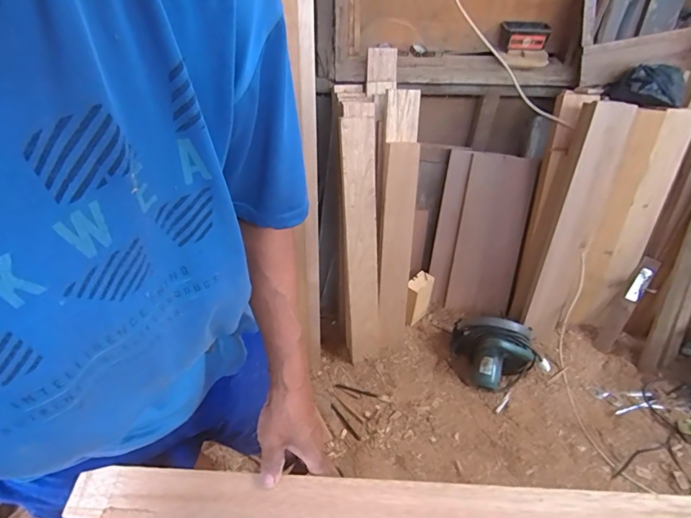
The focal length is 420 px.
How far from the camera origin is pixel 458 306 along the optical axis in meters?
1.614

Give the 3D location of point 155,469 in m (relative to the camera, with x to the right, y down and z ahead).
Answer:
(-0.227, 0.251, 0.502)

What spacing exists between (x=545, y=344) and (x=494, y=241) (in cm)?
40.4

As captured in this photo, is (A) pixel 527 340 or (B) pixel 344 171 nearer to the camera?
(B) pixel 344 171

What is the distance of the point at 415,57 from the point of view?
4.235ft

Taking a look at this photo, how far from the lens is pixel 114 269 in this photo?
26.5 centimetres

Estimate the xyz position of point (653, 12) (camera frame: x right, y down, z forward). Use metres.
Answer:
(0.847, -0.679, 1.159)

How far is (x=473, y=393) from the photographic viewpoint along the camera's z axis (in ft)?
4.394

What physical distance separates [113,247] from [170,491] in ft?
1.179

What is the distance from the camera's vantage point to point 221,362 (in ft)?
1.772

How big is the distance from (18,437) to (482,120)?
57.18 inches

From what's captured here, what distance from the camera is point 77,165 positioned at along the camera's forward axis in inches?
8.49

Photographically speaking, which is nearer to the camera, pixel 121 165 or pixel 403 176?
pixel 121 165

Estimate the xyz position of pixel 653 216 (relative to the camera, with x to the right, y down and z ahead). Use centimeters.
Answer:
(98.5, -13.7, 134.4)

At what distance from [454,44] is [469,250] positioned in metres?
0.714

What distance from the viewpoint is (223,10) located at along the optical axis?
9.02 inches

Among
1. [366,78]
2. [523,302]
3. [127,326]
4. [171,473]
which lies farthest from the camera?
[523,302]

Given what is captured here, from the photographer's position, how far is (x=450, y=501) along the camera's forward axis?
478 millimetres

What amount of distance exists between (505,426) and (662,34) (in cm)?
122.5

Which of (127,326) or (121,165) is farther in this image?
(127,326)

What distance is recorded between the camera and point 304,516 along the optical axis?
46.9cm

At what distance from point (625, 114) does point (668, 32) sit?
339 mm

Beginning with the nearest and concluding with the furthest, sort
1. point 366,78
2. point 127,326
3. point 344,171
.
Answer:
point 127,326, point 344,171, point 366,78
